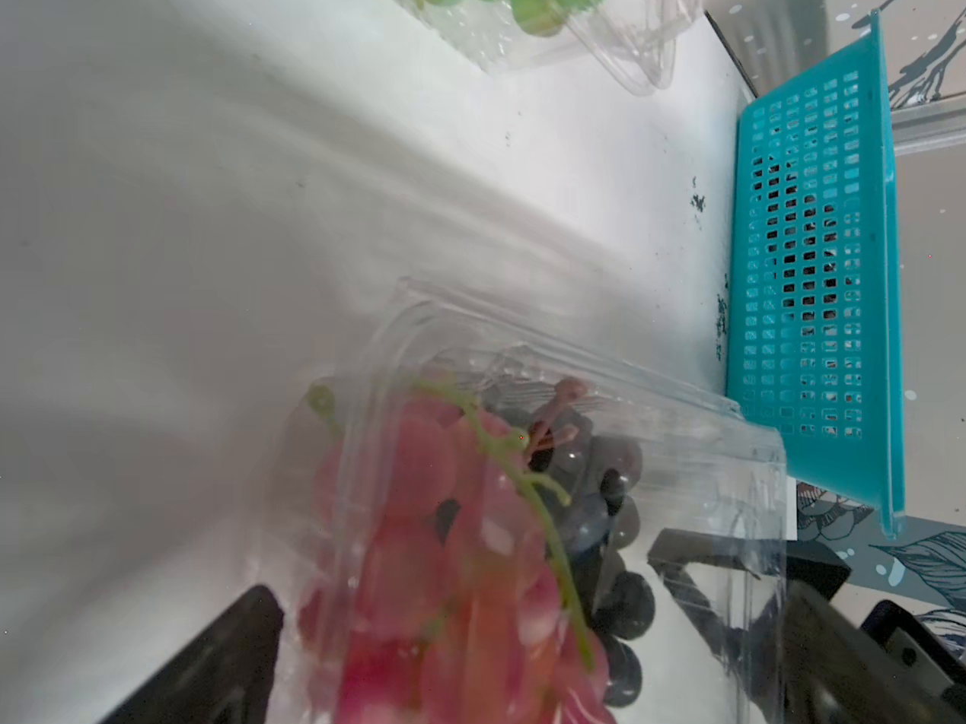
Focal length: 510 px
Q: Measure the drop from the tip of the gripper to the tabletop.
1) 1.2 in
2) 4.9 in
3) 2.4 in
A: 3
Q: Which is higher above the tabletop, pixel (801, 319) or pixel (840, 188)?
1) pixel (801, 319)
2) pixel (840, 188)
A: 2
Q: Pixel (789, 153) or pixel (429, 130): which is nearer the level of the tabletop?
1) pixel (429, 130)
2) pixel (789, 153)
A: 1
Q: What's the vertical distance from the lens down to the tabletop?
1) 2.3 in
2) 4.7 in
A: 2
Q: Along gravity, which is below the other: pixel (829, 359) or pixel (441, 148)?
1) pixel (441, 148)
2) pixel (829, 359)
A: 1
